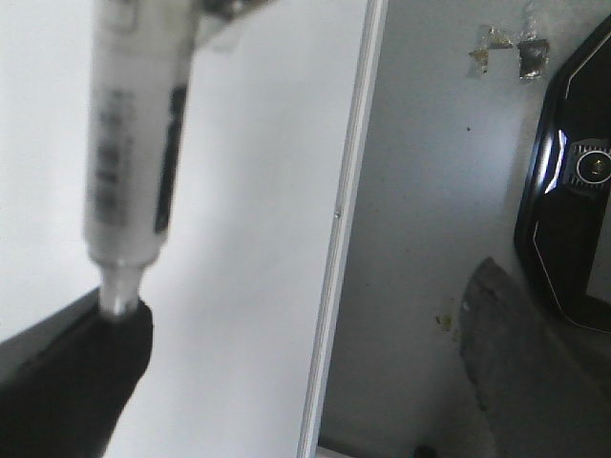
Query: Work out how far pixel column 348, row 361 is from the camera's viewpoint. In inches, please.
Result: 39.4 in.
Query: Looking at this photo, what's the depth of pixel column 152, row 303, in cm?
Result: 24.4 cm.
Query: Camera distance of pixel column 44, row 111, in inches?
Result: 7.6 in.
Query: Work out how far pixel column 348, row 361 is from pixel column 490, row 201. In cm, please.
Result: 43.9 cm.
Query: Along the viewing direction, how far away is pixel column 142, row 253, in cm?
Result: 8.6 cm.
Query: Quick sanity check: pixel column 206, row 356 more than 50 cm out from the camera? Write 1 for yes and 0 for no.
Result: 0
